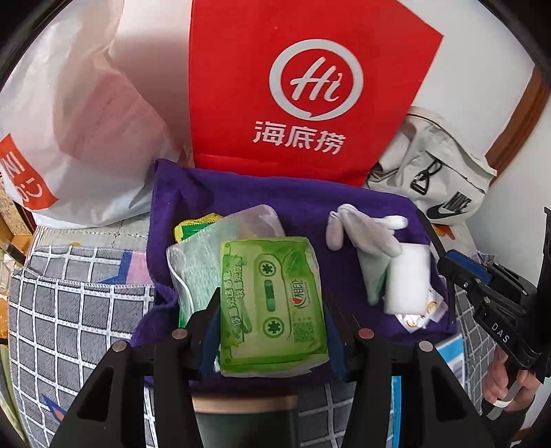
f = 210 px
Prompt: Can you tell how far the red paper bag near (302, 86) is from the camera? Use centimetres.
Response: Roughly 14.8 cm from the viewpoint.

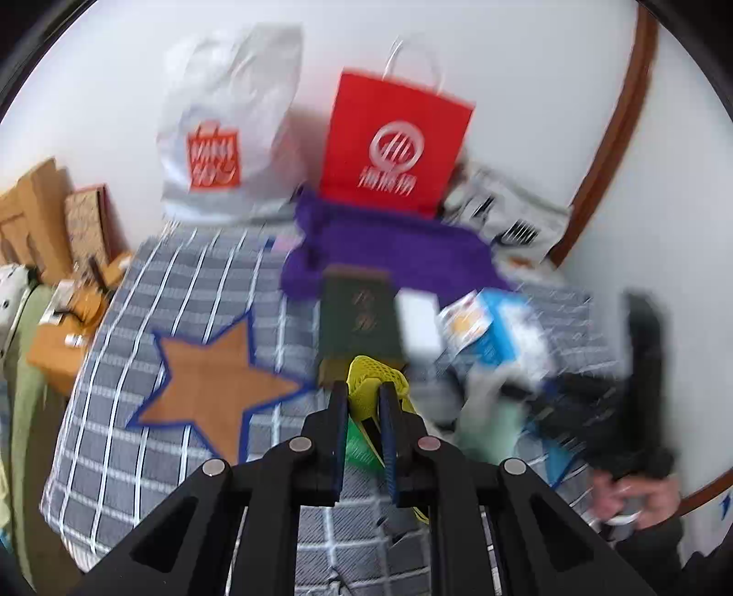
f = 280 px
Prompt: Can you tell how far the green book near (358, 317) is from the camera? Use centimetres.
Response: Roughly 27.7 cm from the viewpoint.

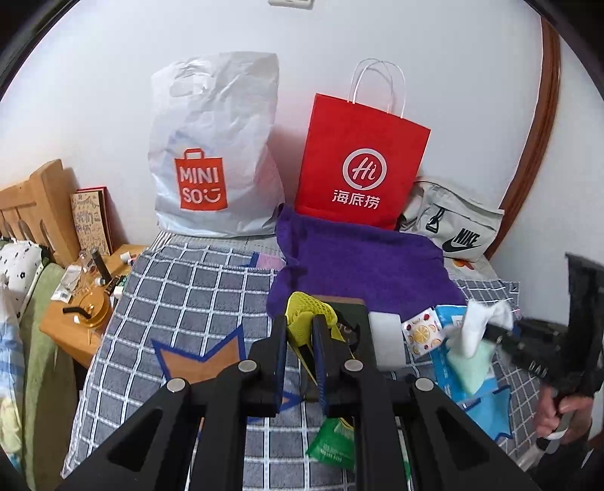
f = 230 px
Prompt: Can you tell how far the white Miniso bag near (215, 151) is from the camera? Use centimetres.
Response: Roughly 28.2 cm from the viewpoint.

